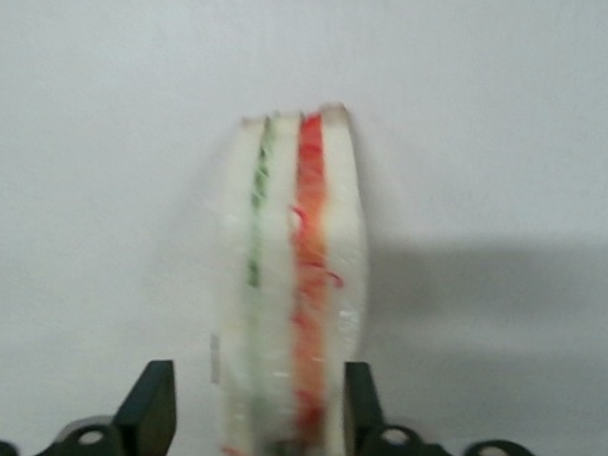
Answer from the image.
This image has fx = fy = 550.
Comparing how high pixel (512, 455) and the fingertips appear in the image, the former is lower.
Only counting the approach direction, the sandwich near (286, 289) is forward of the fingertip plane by 2.8 cm.
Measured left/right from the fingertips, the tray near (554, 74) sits 12.0 cm to the right.
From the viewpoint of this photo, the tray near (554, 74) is 23.3 cm away.
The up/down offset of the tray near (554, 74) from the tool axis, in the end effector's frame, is 9.7 cm up.
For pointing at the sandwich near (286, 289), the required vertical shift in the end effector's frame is up.
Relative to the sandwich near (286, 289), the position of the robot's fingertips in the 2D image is lower.
